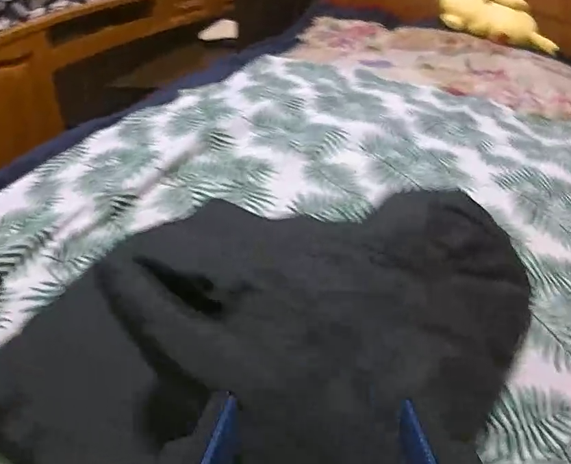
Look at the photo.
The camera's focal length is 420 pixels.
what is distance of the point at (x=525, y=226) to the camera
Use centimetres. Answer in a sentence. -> The depth is 46.5 centimetres.
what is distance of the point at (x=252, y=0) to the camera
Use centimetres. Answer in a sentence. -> The depth is 122.9 centimetres.
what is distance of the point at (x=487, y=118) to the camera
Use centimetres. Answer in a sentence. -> The depth is 78.2 centimetres.
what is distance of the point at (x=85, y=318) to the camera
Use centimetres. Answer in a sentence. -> The depth is 30.1 centimetres.
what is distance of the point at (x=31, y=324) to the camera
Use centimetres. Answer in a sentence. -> The depth is 29.3 centimetres.
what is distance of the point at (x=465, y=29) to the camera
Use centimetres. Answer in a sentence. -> The depth is 133.5 centimetres.
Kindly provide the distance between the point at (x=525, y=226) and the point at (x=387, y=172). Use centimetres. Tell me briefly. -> Somewhere around 20.2 centimetres.
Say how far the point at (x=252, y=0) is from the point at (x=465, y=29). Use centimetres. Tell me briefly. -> Best guess: 76.3 centimetres.
